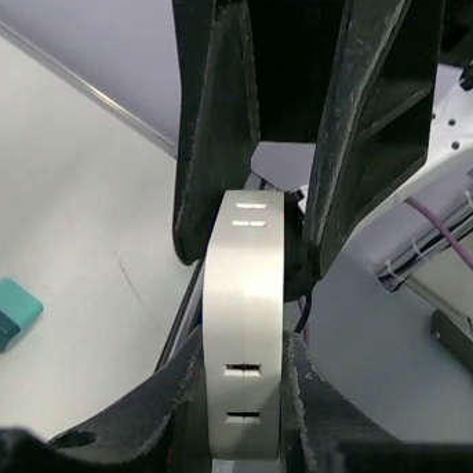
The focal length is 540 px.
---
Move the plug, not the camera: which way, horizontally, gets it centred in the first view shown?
Right
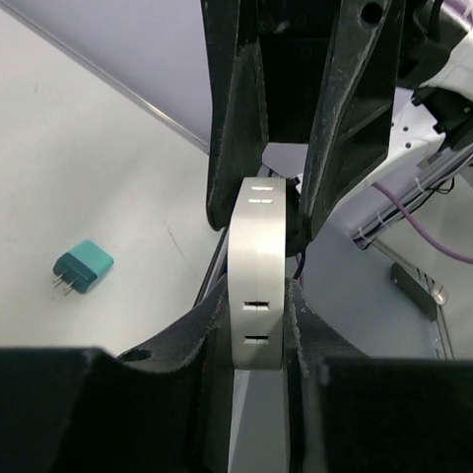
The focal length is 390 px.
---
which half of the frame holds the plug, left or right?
Left
